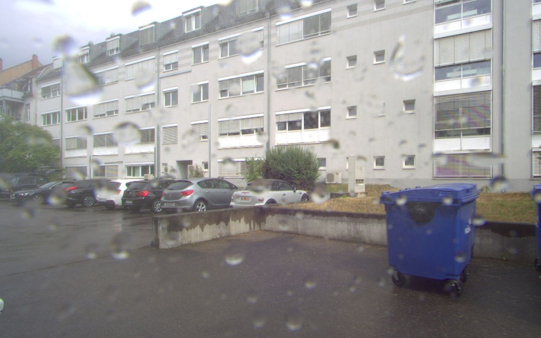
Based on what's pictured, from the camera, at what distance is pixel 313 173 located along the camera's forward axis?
16567mm

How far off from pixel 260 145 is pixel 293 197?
38.0 feet

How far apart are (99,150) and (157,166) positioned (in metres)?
9.16

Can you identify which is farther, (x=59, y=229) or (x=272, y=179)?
(x=272, y=179)

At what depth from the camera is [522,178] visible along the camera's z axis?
15117 millimetres

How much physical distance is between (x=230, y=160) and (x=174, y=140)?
643 centimetres

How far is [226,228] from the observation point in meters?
7.76

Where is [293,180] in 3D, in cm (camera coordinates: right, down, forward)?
(124, 58, 1661)

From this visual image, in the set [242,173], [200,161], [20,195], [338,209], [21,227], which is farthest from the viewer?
[200,161]

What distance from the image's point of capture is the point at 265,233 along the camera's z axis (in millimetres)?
8333

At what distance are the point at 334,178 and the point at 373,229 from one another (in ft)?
42.8

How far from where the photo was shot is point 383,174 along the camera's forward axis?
1862 cm

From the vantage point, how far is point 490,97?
625 inches

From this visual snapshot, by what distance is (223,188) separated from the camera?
44.2 feet

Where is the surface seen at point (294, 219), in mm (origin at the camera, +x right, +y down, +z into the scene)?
(611, 1230, 8074)

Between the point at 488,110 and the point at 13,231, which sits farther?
the point at 488,110

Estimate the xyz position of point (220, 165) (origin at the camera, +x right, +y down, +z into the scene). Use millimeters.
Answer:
(-3896, -235, 25216)

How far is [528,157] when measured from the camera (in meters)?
15.0

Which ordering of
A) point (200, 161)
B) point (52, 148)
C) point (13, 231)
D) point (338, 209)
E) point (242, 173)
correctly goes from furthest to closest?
point (52, 148) > point (200, 161) > point (242, 173) > point (13, 231) > point (338, 209)

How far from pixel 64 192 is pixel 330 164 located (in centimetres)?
1487

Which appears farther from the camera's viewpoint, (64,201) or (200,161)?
(200,161)

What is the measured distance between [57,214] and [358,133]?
52.2 feet

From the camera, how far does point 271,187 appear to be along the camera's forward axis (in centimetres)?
1135
